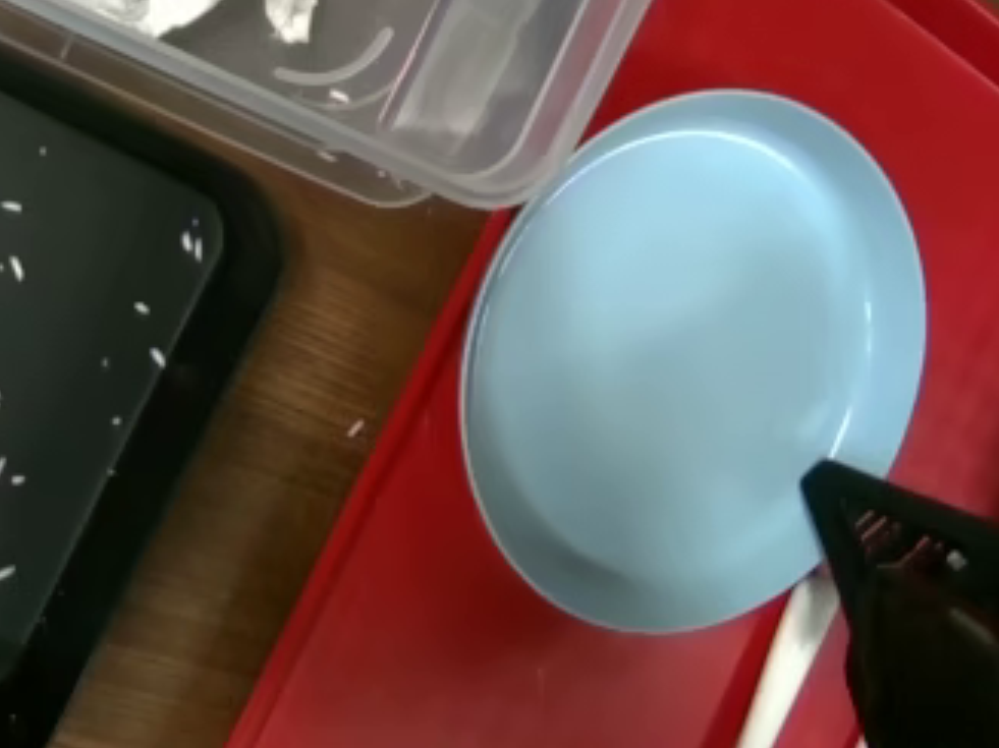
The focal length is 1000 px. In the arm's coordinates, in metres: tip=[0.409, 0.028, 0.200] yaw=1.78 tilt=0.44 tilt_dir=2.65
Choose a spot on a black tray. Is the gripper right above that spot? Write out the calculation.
Black tray: at (142, 230)
Where the gripper would land: (168, 296)
Offset right in the image ≈ -0.007 m
Offset up in the image ≈ 0.020 m
Image right, in the arm's axes = (cos(yaw), sin(yaw)) = (cos(1.78), sin(1.78)) = (-0.208, 0.978)
Image up, in the arm's axes = (-sin(yaw), cos(yaw)) = (-0.978, -0.208)
Move = offset right · image right + offset up · image up = -0.007 · (-0.208, 0.978) + 0.020 · (-0.978, -0.208) = (-0.018, -0.011) m
Target = tip + move = (0.409, 0.028) + (-0.018, -0.011) = (0.391, 0.017) m
Length of the move = √((-0.018)² + (-0.011)²) = 0.021 m
Lined up (within 0.02 m)? 0.021 ≥ 0.02, so no
